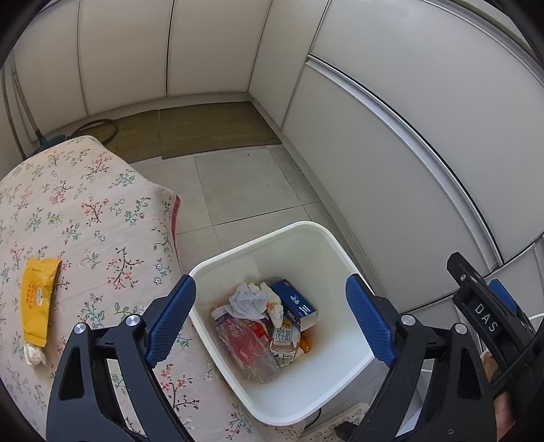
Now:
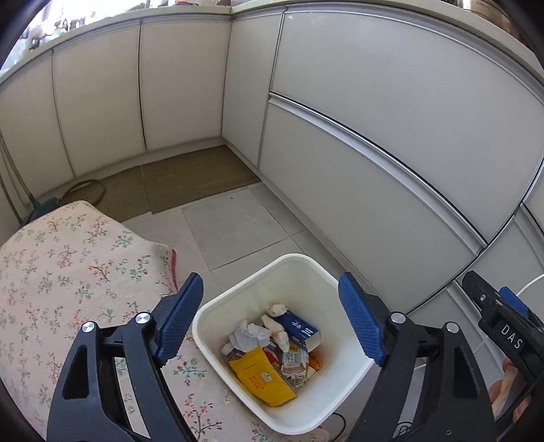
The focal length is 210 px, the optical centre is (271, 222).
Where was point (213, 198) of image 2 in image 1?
[229, 152]
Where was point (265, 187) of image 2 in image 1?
[285, 150]
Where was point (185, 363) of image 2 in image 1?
hidden
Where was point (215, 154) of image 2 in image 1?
[237, 109]
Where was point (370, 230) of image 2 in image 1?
[388, 216]
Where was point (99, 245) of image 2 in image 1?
[97, 182]
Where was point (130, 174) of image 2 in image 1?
[146, 117]
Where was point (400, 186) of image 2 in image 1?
[430, 178]
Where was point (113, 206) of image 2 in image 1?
[122, 147]
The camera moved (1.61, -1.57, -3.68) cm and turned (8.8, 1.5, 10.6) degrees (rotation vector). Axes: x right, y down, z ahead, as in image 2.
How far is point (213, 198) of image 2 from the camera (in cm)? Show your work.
In image 1: (229, 152)
Lens distortion: small
With the camera's turn undone = (229, 152) rotated by (-8.8, -1.5, -10.6) degrees = (216, 195)
Shift in x = 216 − 213 = 3 px, too small to triangulate
Depth ≈ 80.8 cm
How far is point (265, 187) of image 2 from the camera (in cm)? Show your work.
In image 1: (285, 150)
Lens distortion: small
With the camera's turn undone = (285, 150) rotated by (-8.8, -1.5, -10.6) degrees = (269, 184)
Shift in x = 269 − 265 = 4 px, too small to triangulate
Depth ≈ 90.6 cm
